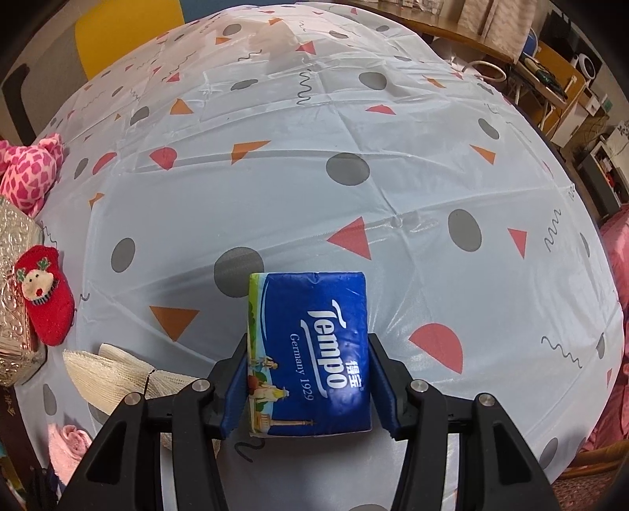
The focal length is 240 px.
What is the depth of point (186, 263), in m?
0.140
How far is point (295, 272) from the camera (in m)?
0.136
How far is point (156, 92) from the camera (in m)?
0.206
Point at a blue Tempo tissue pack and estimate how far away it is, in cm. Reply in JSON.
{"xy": [309, 350], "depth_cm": 9.7}
